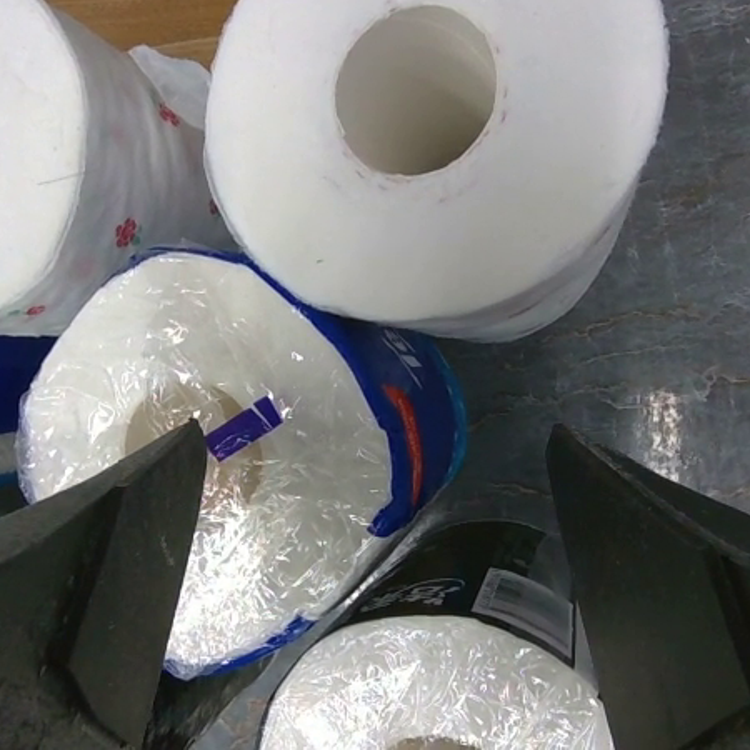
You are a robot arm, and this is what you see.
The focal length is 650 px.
Name the object, the blue-white roll near [220, 449] or the white roll near [437, 117], that is closer to the gripper's fingertips.
=> blue-white roll
Imagine someone sliding the blue-white roll near [220, 449] over to the black roll near [437, 692]. Right or left, in the image?
=> right
For reaching the black roll near [437, 692], does the blue-white roll near [220, 449] go up or down in the picture?
=> down
